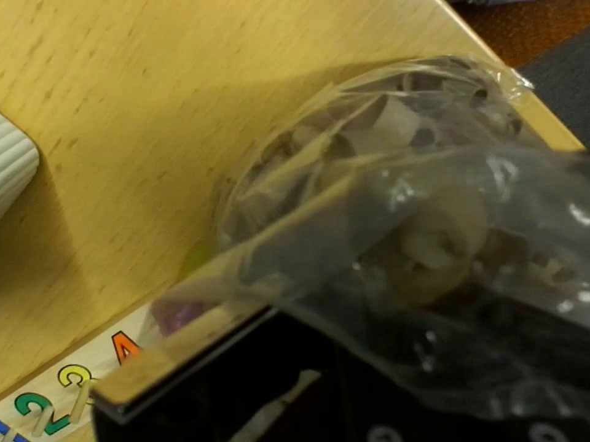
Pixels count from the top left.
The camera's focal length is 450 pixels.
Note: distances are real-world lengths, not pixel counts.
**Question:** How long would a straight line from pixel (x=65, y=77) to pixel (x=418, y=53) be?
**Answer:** 7.3 inches

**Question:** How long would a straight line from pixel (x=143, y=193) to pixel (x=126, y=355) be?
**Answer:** 4.7 inches

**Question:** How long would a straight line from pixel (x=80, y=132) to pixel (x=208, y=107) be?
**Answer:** 2.9 inches

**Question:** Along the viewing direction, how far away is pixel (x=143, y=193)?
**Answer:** 10.4 inches

